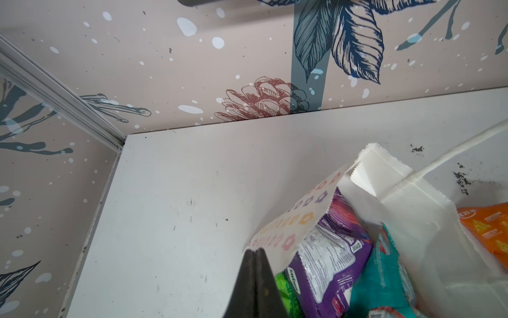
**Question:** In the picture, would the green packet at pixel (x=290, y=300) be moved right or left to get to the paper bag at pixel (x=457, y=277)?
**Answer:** right

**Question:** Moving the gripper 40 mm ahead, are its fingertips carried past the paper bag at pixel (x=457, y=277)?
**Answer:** Yes.

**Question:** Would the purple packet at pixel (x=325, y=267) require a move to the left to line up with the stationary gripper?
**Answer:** Yes.

